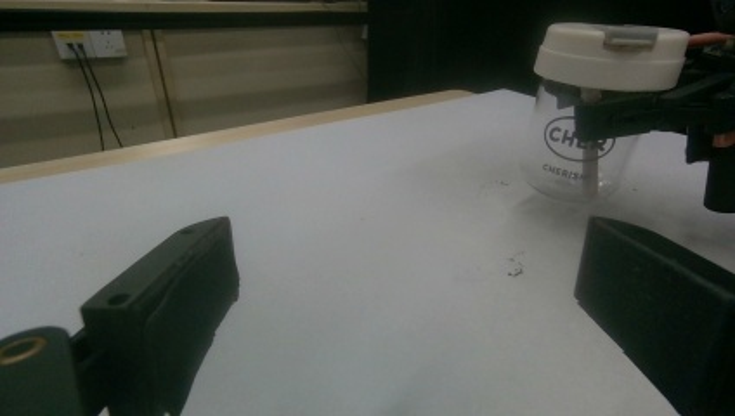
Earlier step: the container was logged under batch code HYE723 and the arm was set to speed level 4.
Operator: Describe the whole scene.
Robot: Two dark gripper jaws are open above a pale tabletop, seen from close up. At the upper right, a clear lidded container with printed lettering stands on the table, with another dark mechanical arm or gripper beside it. Behind the table is a beige wall or panel with a power outlet and hanging cables, next to a dark area.
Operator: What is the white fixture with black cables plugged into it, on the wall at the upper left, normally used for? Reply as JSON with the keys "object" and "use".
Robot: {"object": "power outlet", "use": "supplying electricity to plugged-in devices"}
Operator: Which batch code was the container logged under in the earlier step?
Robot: The container was logged under batch code HYE723.
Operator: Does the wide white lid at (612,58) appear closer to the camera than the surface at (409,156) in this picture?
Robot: yes
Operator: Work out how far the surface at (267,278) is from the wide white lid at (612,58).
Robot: 24.1cm
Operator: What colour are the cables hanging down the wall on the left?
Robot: Black
